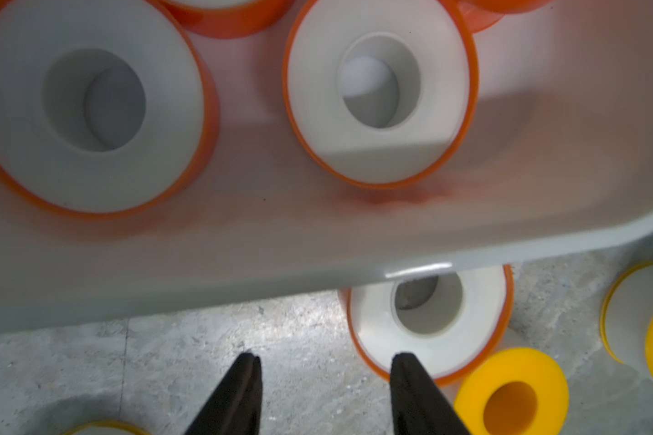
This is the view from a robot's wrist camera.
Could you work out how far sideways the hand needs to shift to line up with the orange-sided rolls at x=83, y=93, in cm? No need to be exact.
left by 9
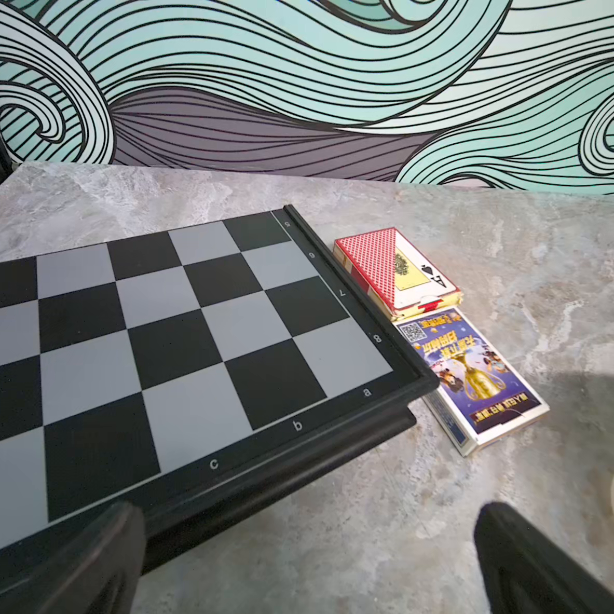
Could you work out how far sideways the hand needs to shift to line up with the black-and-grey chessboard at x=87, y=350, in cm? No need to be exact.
left by 11
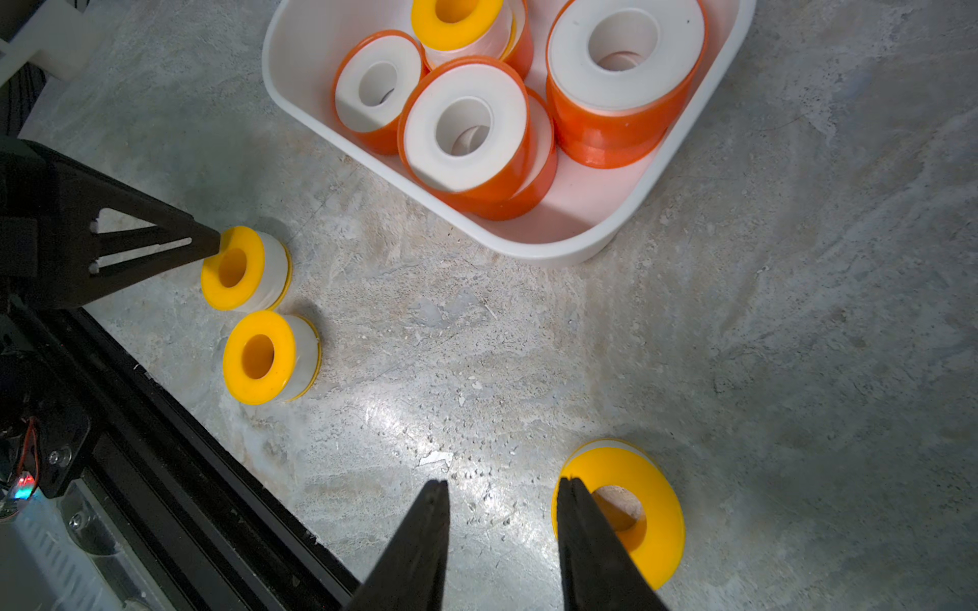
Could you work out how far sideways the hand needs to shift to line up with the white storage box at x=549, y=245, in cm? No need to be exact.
right by 2
